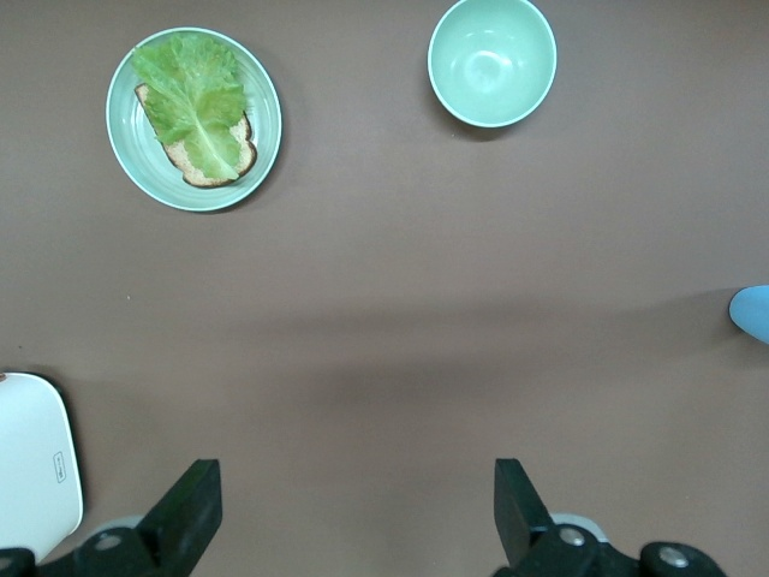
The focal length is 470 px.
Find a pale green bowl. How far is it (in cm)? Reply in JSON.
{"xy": [493, 60], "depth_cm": 51.6}
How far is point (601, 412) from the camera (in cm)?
60.3
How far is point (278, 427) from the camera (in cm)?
61.1
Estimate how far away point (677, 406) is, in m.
0.60
